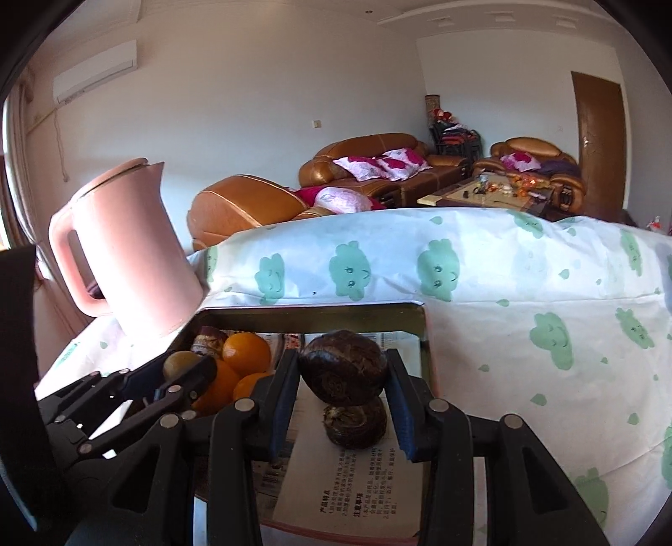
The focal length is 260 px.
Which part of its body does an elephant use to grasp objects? An elephant uses its trunk to grasp objects.
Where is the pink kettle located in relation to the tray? The pink kettle is next to the tray, on its left side.
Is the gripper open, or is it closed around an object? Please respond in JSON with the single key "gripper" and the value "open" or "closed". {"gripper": "closed"}
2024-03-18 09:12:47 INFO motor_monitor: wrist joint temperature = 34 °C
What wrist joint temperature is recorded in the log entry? 34 °C
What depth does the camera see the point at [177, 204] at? 178.6 cm
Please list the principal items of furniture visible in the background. Sofa, armchairs, coffee table
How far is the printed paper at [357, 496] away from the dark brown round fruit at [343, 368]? 8.4 cm
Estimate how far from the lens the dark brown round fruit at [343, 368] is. 9.8 cm
